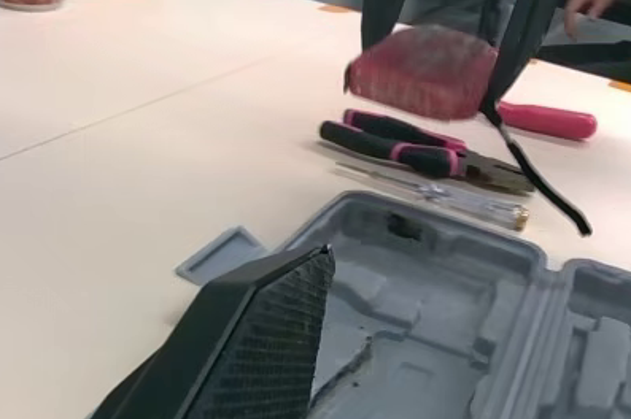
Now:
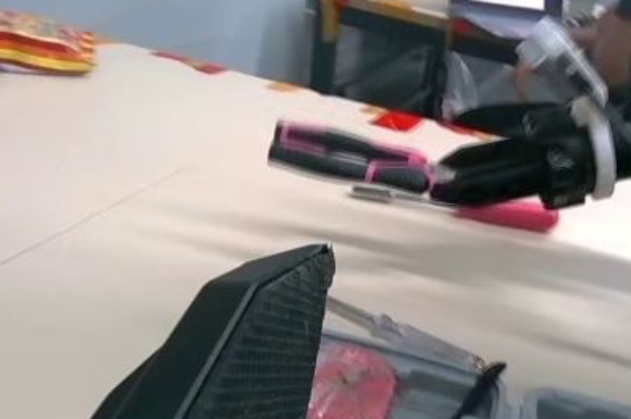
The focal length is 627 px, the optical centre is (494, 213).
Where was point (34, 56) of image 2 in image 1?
out of view
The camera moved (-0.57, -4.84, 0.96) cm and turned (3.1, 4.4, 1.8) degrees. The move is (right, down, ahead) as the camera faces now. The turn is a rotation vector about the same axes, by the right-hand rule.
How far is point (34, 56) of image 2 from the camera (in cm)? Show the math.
In image 1: out of view, so can't triangulate
Estimated depth ≈ 58.9 cm
